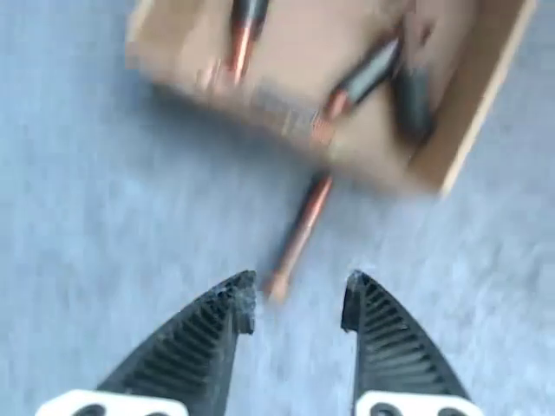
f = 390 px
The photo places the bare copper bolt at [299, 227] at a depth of 20.5 centimetres.
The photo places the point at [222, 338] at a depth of 9.2 centimetres.
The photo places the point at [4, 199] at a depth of 19.9 centimetres.
